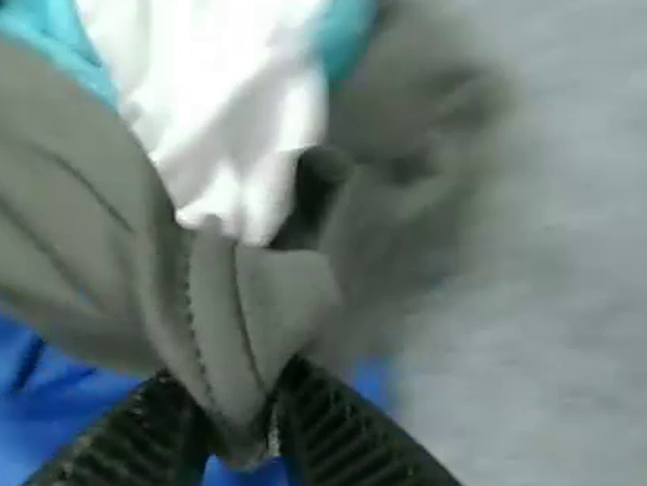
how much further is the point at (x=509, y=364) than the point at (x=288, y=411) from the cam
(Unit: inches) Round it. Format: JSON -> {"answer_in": 7}
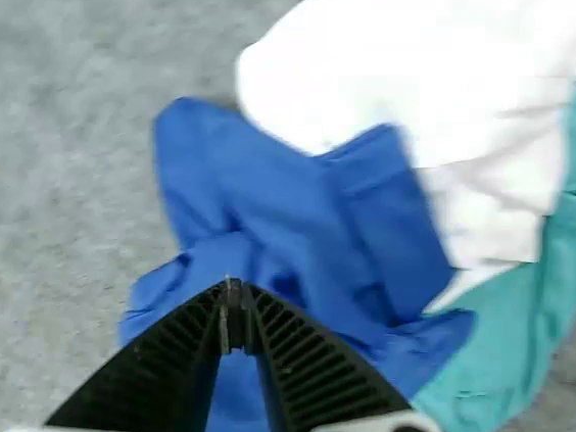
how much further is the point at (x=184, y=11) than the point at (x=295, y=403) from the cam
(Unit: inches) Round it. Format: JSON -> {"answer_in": 5}
